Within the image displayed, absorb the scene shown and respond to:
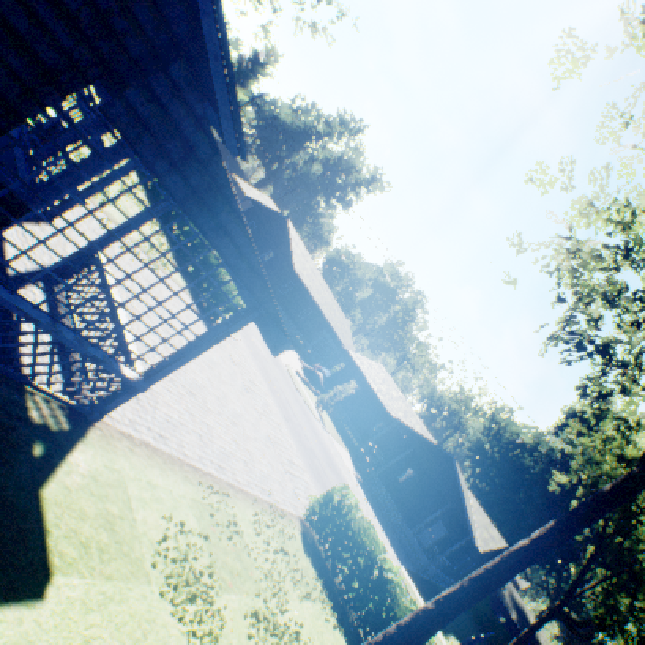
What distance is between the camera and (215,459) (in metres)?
13.1

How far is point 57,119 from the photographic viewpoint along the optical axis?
5646 mm

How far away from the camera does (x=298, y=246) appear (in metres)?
52.6

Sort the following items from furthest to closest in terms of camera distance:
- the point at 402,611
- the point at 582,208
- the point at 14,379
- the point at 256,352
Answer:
the point at 256,352
the point at 582,208
the point at 402,611
the point at 14,379

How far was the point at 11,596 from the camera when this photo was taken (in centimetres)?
554

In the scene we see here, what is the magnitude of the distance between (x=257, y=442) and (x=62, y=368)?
9432mm

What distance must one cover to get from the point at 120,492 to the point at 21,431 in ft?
6.30

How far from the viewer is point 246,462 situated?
50.0 ft

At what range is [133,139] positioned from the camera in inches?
218

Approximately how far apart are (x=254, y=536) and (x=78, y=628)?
21.7 ft

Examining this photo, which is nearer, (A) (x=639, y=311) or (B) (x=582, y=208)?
(A) (x=639, y=311)

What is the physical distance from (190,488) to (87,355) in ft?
13.9

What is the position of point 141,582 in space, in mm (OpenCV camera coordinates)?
(-2543, 3720, 7517)

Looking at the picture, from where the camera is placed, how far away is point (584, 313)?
16.6m

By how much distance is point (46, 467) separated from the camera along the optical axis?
7251mm

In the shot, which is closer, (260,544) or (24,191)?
(24,191)

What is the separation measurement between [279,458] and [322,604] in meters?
6.21

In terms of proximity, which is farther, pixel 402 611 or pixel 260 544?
pixel 402 611

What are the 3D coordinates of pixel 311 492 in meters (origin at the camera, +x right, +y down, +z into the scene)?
(-0.34, 6.74, 20.10)

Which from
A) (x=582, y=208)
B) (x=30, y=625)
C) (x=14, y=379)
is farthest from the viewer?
(x=582, y=208)

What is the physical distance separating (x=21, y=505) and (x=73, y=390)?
2.35 m

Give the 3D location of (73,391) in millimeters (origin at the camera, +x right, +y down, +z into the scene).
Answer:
(-4161, 1178, 9031)

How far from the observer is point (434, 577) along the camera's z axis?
39.3 metres
